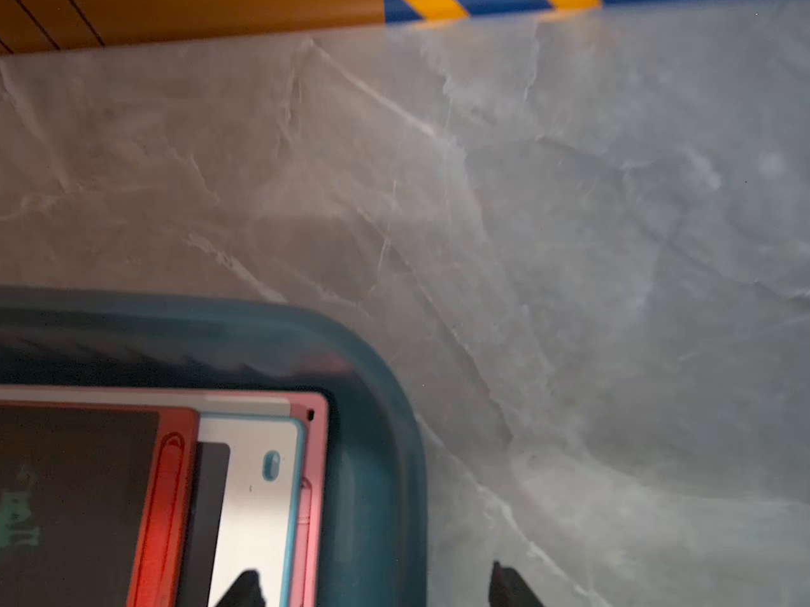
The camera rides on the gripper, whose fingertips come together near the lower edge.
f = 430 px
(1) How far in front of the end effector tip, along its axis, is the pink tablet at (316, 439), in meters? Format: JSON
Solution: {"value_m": 0.078}
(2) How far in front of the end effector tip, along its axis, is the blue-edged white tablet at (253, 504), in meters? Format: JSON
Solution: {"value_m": 0.060}
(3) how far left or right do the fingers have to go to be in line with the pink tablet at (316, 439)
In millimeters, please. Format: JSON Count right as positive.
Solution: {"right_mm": -27}
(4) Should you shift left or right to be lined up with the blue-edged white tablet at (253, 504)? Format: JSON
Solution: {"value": "left"}
